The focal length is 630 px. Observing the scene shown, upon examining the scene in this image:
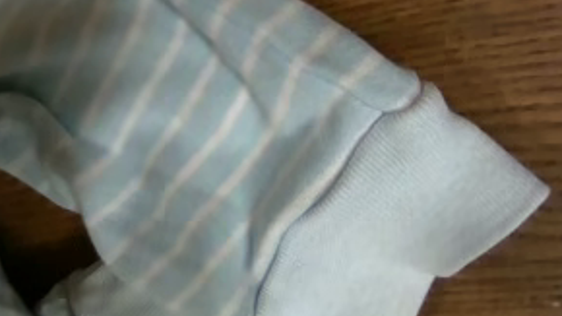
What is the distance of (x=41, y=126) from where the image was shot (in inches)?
5.99

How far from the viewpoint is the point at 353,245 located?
0.14 meters

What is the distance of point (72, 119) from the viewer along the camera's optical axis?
0.497 feet

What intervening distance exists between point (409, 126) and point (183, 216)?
0.06m

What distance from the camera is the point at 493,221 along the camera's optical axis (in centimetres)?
13.3

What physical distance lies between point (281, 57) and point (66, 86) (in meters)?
0.06

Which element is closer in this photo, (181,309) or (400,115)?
(400,115)

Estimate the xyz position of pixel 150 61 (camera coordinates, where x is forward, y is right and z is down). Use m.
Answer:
(0.144, -0.030, -0.022)

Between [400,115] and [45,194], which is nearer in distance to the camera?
[400,115]

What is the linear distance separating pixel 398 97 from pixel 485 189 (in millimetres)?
25

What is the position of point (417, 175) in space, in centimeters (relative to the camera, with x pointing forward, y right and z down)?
(13.2, 2.6, 0.4)

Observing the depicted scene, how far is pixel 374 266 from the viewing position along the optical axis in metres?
0.14

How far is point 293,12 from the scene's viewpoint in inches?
5.20

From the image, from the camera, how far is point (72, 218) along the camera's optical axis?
166mm

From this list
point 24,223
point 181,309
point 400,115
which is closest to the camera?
point 400,115

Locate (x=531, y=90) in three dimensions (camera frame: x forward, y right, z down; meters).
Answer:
(0.139, 0.049, -0.013)

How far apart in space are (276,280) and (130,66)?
0.196ft

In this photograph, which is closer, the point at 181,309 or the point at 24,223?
the point at 181,309

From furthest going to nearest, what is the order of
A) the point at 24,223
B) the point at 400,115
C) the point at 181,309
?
1. the point at 24,223
2. the point at 181,309
3. the point at 400,115

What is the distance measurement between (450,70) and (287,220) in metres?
0.05

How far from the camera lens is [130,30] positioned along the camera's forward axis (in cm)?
14.4

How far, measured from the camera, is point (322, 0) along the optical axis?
0.464 feet

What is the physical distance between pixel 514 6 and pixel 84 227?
114 mm
